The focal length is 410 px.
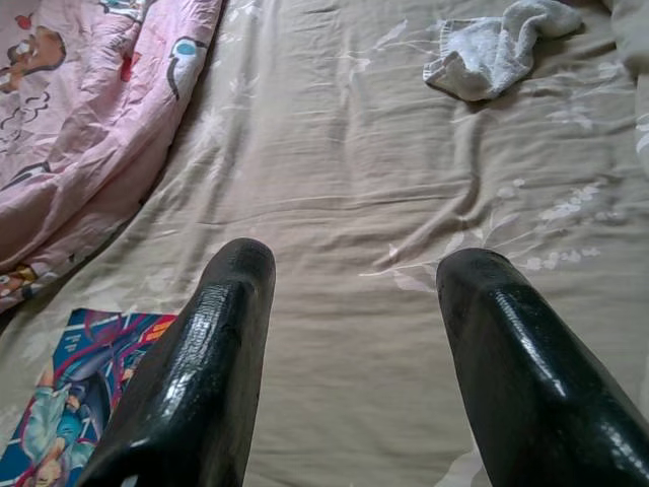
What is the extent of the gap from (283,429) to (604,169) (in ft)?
1.35

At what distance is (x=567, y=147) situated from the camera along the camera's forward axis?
44.9 centimetres

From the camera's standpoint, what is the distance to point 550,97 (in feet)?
1.61

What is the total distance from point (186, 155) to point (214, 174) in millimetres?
64

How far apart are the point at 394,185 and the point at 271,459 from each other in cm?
31.0

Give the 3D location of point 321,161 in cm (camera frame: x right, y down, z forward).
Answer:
(-0.6, -10.3, 52.1)

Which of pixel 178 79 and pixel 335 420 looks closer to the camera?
pixel 335 420

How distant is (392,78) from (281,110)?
164mm

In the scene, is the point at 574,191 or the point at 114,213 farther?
the point at 114,213

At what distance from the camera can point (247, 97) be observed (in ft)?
2.03

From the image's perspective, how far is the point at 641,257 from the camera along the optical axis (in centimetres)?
36.4

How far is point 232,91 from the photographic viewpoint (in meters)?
0.63

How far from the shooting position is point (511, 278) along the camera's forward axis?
77 millimetres

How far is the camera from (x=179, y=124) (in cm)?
61.2

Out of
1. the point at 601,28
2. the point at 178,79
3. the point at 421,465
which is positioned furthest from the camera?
the point at 178,79

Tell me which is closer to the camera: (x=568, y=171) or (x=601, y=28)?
(x=568, y=171)

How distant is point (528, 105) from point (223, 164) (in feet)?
1.30

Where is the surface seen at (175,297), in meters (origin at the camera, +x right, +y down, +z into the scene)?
(-0.169, 0.062, 0.459)

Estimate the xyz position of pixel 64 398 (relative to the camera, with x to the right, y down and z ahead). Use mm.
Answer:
(-267, 159, 414)

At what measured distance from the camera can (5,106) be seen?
743mm

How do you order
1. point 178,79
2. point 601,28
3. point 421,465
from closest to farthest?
point 421,465
point 601,28
point 178,79

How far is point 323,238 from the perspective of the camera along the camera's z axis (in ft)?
1.50

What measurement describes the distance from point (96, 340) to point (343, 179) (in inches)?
13.08
